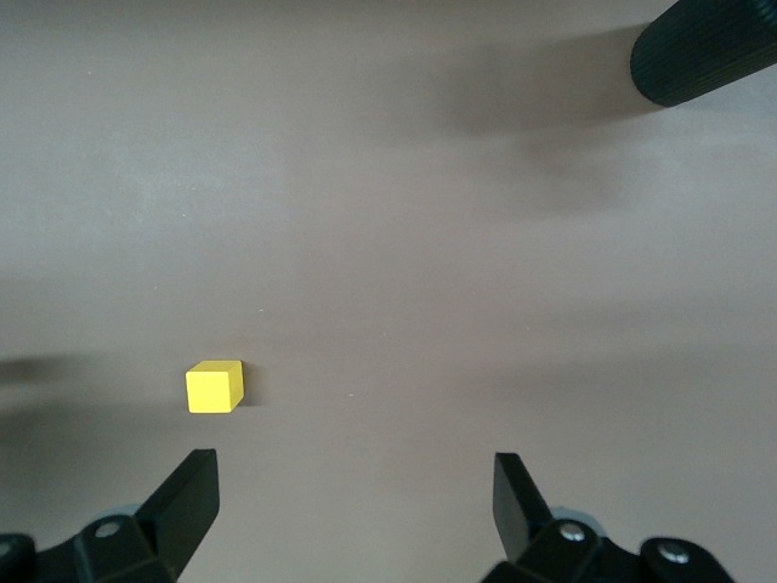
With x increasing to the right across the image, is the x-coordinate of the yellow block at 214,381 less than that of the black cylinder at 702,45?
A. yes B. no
A.
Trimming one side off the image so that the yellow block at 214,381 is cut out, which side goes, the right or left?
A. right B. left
B.
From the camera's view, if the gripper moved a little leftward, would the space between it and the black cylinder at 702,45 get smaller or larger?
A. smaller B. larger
B.
